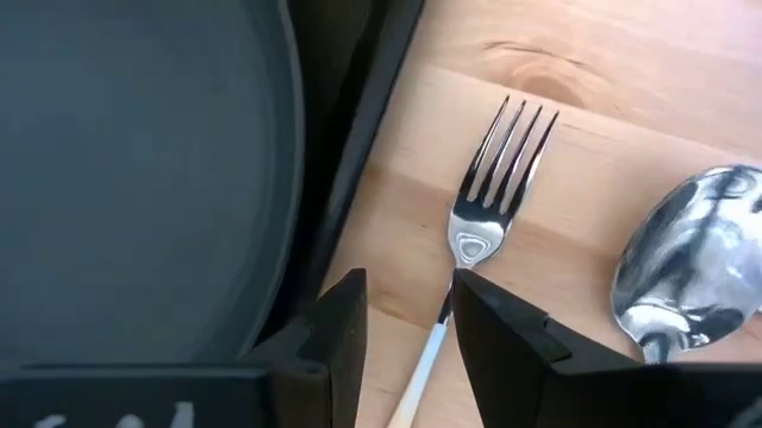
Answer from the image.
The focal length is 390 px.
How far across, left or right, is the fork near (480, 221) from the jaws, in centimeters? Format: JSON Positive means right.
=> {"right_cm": 2.3}
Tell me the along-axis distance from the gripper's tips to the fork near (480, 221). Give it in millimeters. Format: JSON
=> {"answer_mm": 21}
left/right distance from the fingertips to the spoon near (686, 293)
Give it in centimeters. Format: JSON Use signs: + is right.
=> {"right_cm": 7.1}
